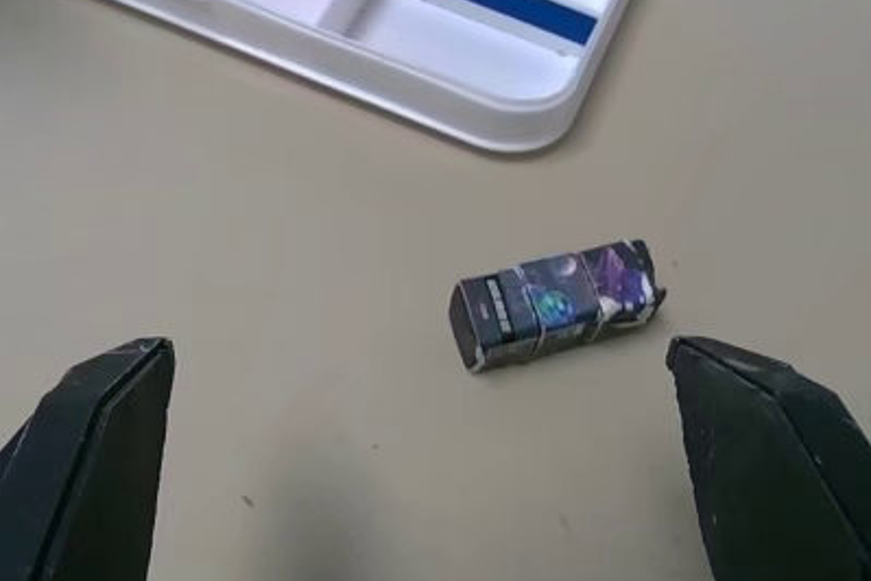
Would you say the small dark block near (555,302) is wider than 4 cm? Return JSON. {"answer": false}
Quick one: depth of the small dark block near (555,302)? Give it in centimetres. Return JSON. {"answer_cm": 18}
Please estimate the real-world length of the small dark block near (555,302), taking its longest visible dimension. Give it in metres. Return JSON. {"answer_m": 0.04}
